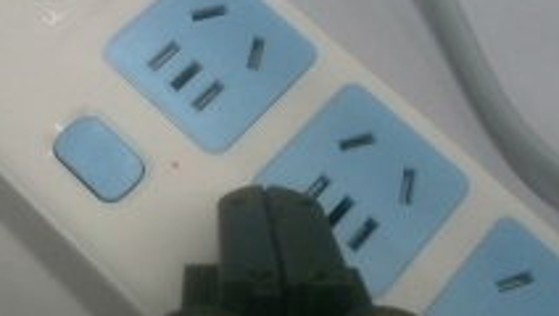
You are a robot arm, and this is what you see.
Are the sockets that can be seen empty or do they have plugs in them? Empty
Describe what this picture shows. A dark gripper is over a white power strip with blue socket panels and a blue button, and a grey cable runs along the right side.
Work out how far pixel (246, 9) is from the camera's viewpoint. Answer in centimeters. Tell me briefly. Somewhere near 12.7 cm.
Given pixel (415, 22) and the blue switch button at (98, 159), return the one farther from the camera. Answer in a sentence. Pixel (415, 22) is further away.
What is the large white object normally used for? Plugging in electrical devices
